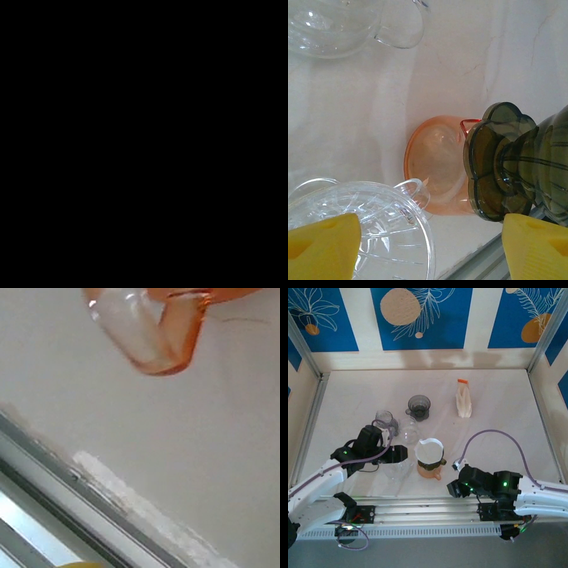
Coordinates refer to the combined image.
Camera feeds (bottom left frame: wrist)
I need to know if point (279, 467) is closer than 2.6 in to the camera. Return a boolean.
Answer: False
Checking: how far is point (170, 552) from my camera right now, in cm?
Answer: I'd say 17.6 cm.
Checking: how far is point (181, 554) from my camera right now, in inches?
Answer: 6.8 in or so.
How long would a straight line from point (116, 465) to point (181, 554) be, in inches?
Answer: Best guess: 1.6 in.
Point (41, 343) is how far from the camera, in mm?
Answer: Roughly 208 mm from the viewpoint.
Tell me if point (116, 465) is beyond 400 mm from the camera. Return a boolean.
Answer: False
